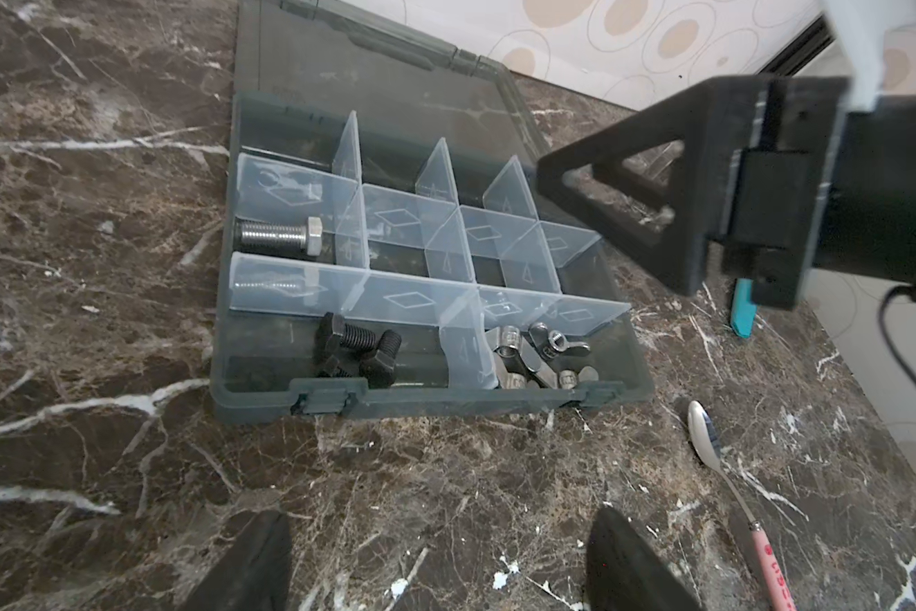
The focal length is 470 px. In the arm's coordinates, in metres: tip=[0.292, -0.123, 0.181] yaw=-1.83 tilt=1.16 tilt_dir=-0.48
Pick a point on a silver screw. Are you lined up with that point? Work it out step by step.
Silver screw: pixel (259, 236)
Going straight down, the gripper lands at: (265, 600)
Gap right in the image ≈ -0.044 m
Gap up in the image ≈ 0.175 m
Image right, in the arm's axes = (cos(yaw), sin(yaw)) = (cos(-1.83), sin(-1.83)) = (-0.256, -0.967)
Image up, in the arm's axes = (-sin(yaw), cos(yaw)) = (0.967, -0.256)
Move = gap right × image right + gap up × image up = -0.044 × (-0.256, -0.967) + 0.175 × (0.967, -0.256) = (0.180, -0.002) m
New position = tip + move = (0.292, -0.123) + (0.180, -0.002) = (0.472, -0.125) m
Length of the move = √(0.180² + (-0.002)²) = 0.180 m
Lined up (within 0.02 m)? 0.180 ≥ 0.02, so no
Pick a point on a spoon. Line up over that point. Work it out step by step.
Spoon: pixel (701, 430)
Going straight down, the gripper lands at: (265, 600)
Gap right in the image ≈ 0.334 m
Gap up in the image ≈ 0.119 m
Image right, in the arm's axes = (cos(yaw), sin(yaw)) = (cos(-1.83), sin(-1.83)) = (-0.256, -0.967)
Image up, in the arm's axes = (-sin(yaw), cos(yaw)) = (0.967, -0.256)
Move = gap right × image right + gap up × image up = 0.334 × (-0.256, -0.967) + 0.119 × (0.967, -0.256) = (0.030, -0.353) m
New position = tip + move = (0.292, -0.123) + (0.030, -0.353) = (0.322, -0.476) m
Length of the move = √(0.030² + (-0.353)²) = 0.354 m
Lined up to begin with (within 0.02 m)? 0.354 ≥ 0.02, so no
